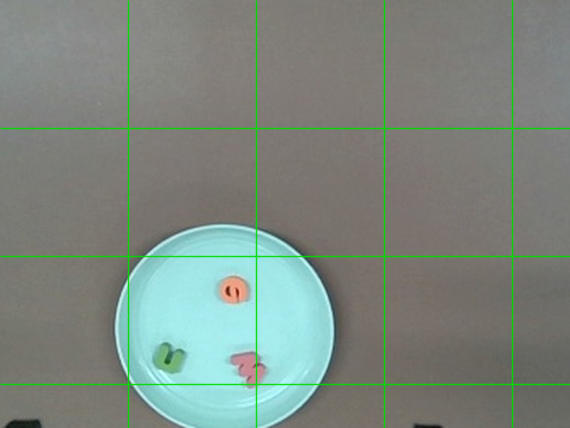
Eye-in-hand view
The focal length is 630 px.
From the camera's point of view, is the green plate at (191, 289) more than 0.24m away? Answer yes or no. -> Yes
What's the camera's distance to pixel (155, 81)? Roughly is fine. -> 0.56m
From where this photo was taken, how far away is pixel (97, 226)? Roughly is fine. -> 0.58m
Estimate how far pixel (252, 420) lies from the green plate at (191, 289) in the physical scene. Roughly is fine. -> 0.14m
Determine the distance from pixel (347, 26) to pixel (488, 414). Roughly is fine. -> 0.38m
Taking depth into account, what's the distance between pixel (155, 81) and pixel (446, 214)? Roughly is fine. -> 0.29m
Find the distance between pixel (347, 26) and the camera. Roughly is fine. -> 0.55m
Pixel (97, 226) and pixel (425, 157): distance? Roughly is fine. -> 0.31m
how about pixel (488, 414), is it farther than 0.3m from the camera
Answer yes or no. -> Yes
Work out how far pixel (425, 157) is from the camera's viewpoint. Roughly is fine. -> 0.56m
